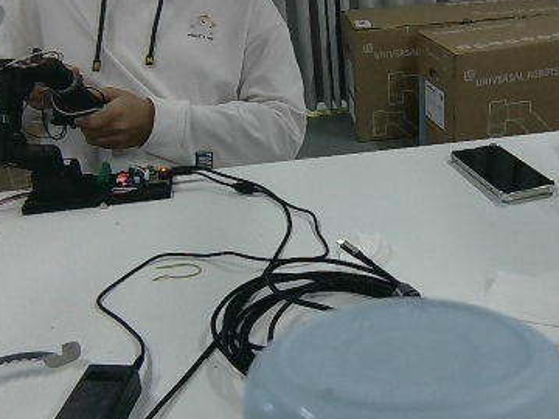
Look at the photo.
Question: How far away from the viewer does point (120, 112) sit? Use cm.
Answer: About 118.0 cm.

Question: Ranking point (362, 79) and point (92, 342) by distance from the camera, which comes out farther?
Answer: Point (362, 79).

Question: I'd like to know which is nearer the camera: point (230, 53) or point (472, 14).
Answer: Point (230, 53).

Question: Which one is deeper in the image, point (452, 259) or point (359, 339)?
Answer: Point (452, 259).

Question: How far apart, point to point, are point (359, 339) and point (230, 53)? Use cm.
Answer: About 125.9 cm.

